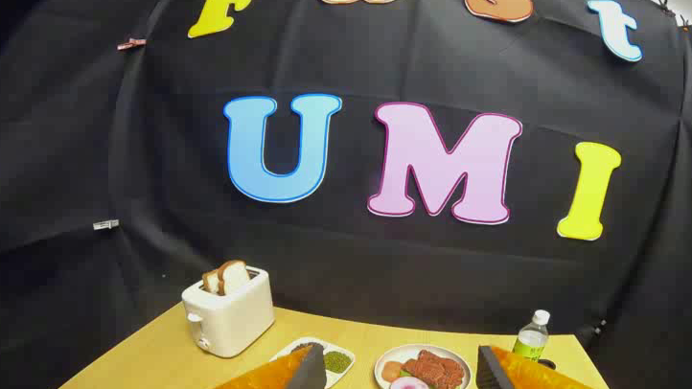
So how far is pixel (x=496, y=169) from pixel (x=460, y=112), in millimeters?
Just about 169 mm.
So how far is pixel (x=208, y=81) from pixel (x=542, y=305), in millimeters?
Just about 1164 mm.
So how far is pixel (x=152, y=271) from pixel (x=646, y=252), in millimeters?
Just about 1638 mm.
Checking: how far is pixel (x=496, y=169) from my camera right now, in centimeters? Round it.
65 cm or so.
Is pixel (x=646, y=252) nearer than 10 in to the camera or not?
no
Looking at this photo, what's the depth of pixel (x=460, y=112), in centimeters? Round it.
Its depth is about 64 cm.
